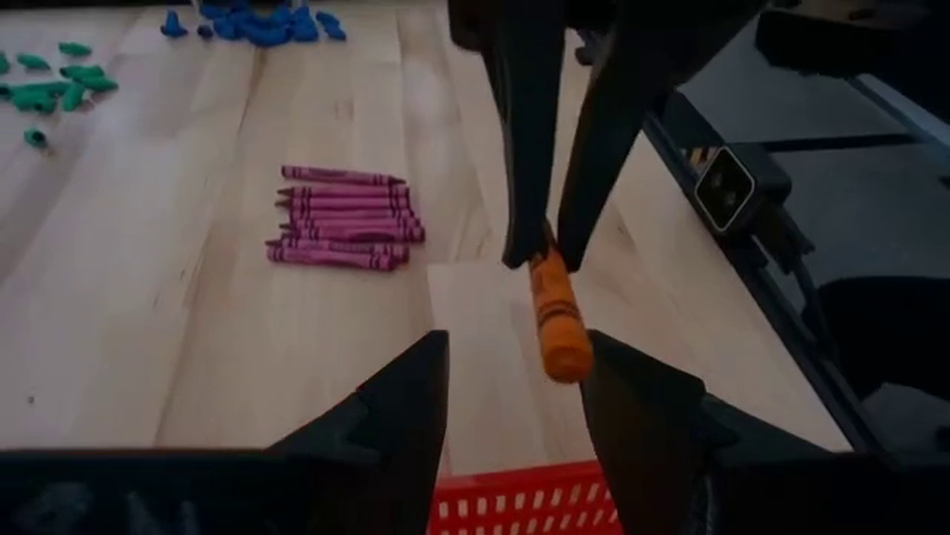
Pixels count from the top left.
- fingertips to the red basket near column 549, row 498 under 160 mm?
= Yes
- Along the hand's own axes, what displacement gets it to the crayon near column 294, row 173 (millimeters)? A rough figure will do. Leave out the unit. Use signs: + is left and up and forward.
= +146, +3, +260
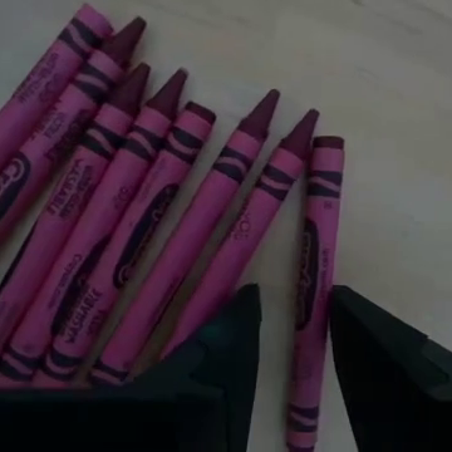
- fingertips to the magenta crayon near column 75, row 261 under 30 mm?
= No
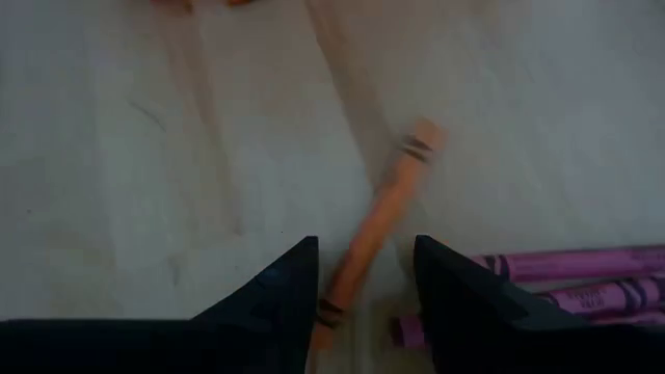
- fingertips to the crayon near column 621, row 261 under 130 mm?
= Yes
